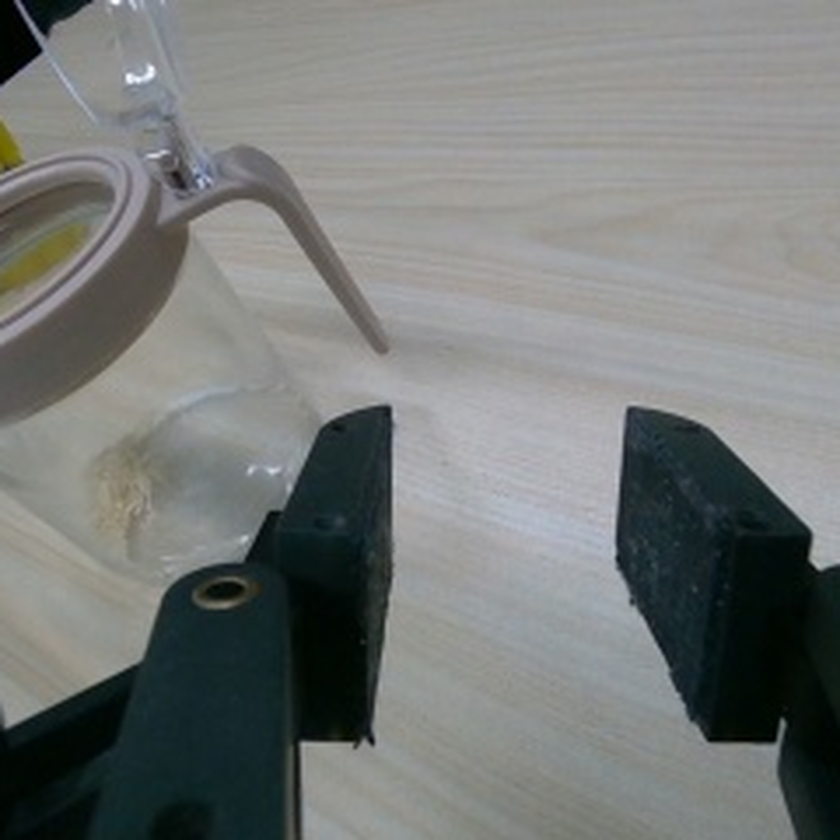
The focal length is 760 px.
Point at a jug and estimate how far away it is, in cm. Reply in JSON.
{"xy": [50, 337], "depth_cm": 14.9}
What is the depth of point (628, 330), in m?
0.22
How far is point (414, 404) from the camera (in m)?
0.23
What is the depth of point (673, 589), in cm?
8.5
